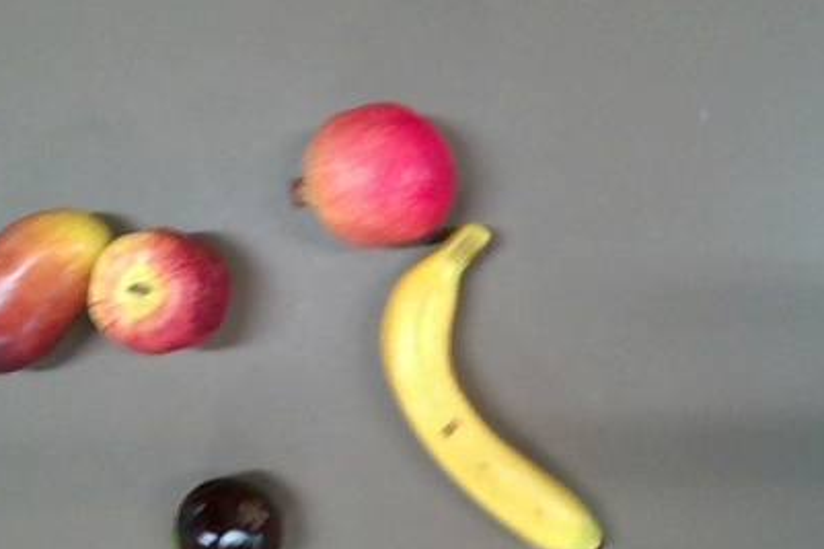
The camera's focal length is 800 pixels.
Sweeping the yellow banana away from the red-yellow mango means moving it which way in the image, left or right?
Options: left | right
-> right
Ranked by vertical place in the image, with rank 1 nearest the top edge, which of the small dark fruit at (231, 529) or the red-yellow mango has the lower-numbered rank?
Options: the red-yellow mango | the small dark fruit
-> the red-yellow mango
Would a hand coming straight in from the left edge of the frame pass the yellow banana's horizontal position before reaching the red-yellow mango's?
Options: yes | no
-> no
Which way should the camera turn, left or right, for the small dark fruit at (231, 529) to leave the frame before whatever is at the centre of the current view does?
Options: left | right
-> right
